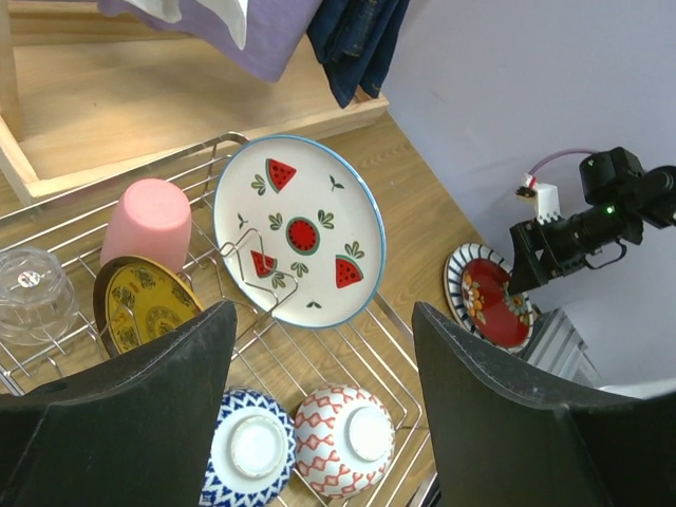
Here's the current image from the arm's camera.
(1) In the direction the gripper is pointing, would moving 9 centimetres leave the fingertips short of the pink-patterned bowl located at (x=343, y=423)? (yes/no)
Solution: No
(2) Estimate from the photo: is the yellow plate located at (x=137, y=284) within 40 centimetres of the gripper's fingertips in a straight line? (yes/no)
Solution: Yes
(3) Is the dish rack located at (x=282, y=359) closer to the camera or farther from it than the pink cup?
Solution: Farther
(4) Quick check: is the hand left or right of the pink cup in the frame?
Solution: Right
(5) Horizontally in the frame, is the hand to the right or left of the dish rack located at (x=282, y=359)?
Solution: Right
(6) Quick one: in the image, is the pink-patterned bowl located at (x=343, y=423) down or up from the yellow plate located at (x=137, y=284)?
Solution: Down
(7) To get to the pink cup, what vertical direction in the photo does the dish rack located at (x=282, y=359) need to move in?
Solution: Up
